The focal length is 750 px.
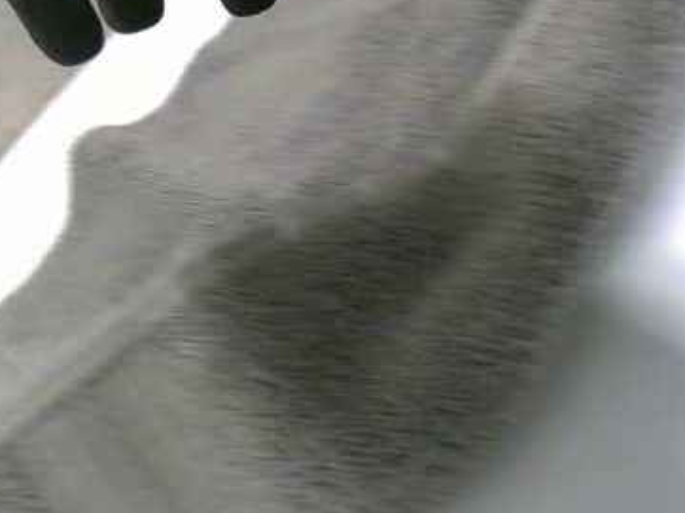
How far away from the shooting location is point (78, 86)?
643mm

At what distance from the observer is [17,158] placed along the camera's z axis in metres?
0.625

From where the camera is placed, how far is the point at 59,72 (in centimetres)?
67.1

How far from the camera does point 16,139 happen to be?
663 mm
